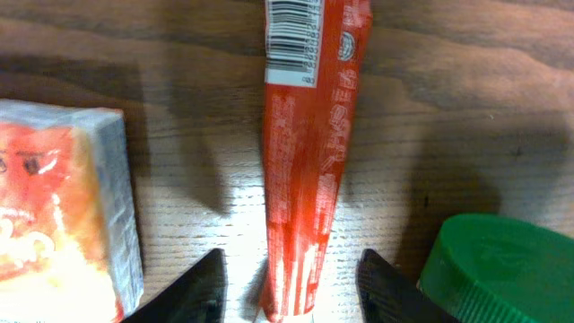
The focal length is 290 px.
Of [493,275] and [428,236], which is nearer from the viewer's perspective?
[493,275]

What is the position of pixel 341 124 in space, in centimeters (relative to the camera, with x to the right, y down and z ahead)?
(1.6, -1.1, 8.7)

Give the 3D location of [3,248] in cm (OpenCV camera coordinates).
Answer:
(-7.5, 2.2, 7.5)

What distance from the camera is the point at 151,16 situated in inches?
3.31

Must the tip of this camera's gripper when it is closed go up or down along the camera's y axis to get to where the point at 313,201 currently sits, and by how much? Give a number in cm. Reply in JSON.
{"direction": "up", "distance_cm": 2.1}

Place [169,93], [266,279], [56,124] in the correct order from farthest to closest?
[266,279]
[169,93]
[56,124]

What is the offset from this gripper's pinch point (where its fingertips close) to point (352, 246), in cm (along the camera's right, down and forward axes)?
(2.7, 0.1, 2.3)

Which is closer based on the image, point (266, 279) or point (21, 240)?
point (21, 240)

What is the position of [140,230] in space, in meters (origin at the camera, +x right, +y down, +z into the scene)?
(-0.056, 0.026, 0.109)

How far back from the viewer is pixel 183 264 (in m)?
0.12

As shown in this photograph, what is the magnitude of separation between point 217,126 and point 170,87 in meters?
0.02

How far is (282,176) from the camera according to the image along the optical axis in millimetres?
90

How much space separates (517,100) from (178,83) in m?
0.12

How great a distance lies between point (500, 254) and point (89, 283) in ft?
0.40

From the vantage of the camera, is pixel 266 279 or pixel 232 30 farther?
pixel 266 279

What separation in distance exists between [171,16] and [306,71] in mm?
43

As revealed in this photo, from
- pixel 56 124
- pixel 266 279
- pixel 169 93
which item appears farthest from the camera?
pixel 266 279

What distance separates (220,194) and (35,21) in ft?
0.24

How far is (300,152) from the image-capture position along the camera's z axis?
87mm

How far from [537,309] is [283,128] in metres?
0.08

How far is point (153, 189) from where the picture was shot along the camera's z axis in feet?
0.34

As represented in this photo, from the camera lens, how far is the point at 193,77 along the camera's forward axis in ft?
0.30

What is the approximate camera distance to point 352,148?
103 millimetres

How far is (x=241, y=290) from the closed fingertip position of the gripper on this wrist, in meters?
0.04

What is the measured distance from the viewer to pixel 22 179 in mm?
69

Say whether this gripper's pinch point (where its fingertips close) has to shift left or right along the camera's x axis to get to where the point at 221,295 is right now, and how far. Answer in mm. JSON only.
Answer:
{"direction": "left", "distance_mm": 21}

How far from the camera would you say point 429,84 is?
0.319 ft
